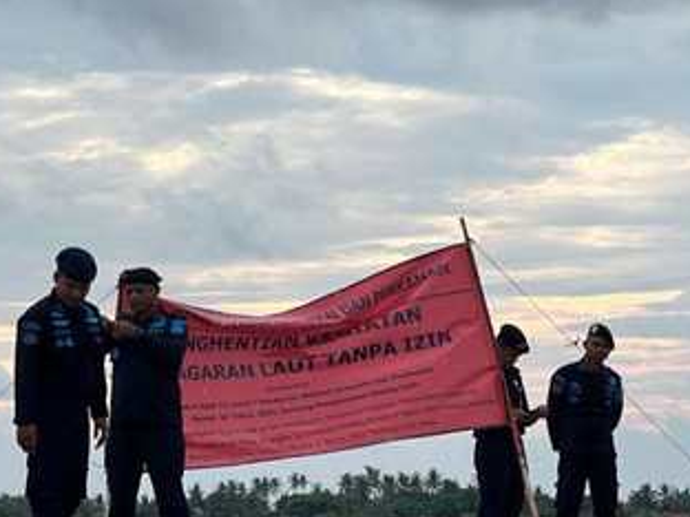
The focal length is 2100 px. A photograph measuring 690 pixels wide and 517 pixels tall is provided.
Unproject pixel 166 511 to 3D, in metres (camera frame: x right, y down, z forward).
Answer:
(-1.16, 1.65, 13.62)

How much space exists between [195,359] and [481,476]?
10.2 feet

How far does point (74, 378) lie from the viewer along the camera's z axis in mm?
13492

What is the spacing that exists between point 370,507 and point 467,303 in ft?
213

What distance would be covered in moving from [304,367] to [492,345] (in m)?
1.36

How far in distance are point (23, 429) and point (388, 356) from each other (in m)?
2.95

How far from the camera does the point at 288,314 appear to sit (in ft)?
49.7

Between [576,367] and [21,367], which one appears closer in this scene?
[21,367]

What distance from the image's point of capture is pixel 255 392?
49.2ft

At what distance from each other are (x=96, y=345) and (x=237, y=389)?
1.68 m

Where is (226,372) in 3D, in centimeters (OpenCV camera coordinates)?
(-84, 81, 1498)

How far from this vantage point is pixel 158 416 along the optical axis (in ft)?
44.6

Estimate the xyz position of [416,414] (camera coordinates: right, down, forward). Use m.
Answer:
(0.52, 1.12, 15.09)

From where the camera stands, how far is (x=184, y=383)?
14.9 m

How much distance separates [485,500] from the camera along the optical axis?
17023mm

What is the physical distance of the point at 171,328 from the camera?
13722 millimetres

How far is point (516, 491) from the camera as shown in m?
17.0

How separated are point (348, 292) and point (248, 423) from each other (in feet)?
3.88

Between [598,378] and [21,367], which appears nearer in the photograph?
[21,367]

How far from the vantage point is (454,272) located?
15.3 m

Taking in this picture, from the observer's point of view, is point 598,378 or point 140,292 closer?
point 140,292
